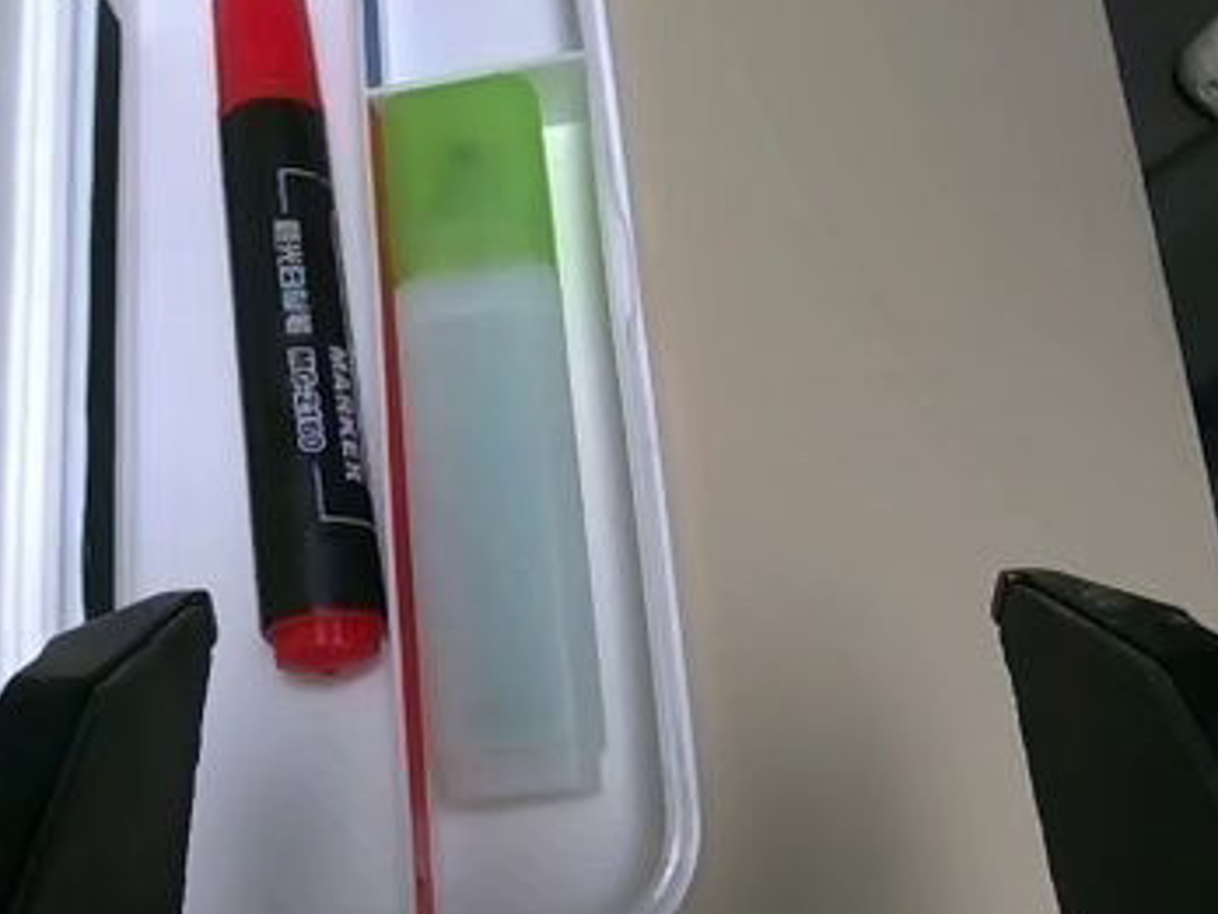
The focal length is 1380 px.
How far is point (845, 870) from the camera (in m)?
0.187
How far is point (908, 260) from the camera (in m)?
0.211
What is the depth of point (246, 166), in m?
0.218
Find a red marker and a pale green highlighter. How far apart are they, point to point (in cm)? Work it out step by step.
Red marker: at (299, 365), depth ≈ 20.5 cm
Pale green highlighter: at (509, 435), depth ≈ 20.3 cm
Offset in the image plane ≈ 3.3 cm
Depth offset = 20.5 - 20.3 = 0.2 cm
Distance = √(offset in the image plane² + depth offset²) = √(3.3² + 0.2²) = 3.3 cm
